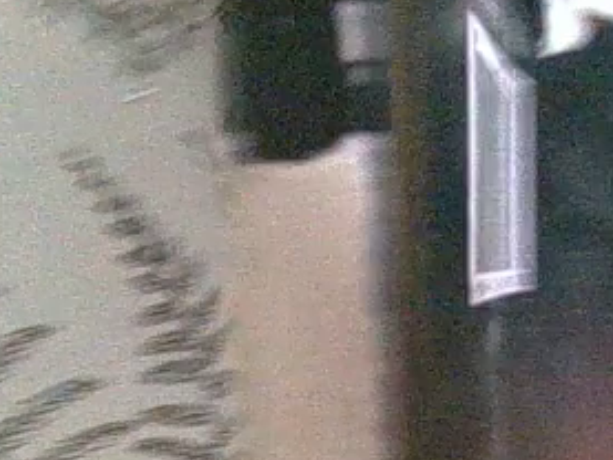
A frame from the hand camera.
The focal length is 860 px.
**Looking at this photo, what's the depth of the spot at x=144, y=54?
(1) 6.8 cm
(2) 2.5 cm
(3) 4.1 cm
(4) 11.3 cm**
(4)

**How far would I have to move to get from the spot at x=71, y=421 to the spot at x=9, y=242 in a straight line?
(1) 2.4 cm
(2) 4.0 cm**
(1)

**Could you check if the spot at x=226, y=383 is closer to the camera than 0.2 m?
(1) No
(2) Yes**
(2)

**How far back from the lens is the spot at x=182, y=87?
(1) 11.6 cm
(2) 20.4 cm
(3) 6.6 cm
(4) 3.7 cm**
(1)

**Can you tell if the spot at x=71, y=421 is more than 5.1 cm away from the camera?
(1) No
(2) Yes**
(2)

